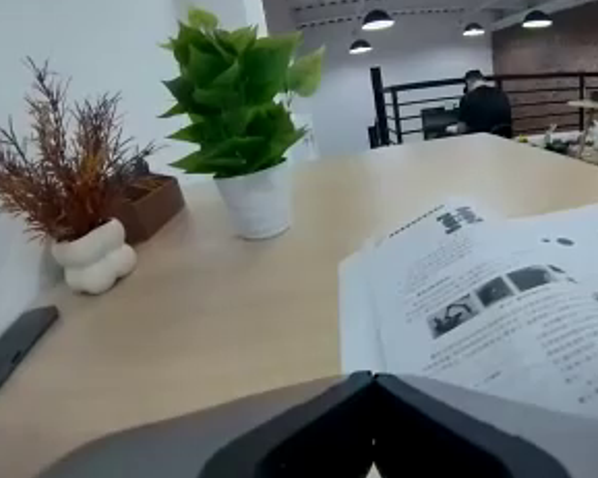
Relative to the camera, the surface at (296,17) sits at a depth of 4.769 m.
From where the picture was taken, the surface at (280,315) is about 0.280 m away.
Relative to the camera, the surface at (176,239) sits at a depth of 0.540 m.
